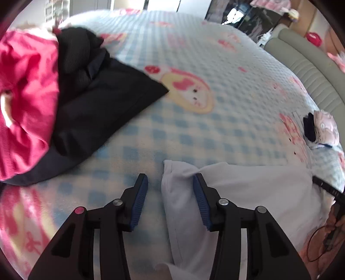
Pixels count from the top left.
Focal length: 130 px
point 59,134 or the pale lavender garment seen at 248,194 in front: Point 59,134.
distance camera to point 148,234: 0.084 m.
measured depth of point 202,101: 0.212 m.
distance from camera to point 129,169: 0.119 m.
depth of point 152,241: 0.082 m.
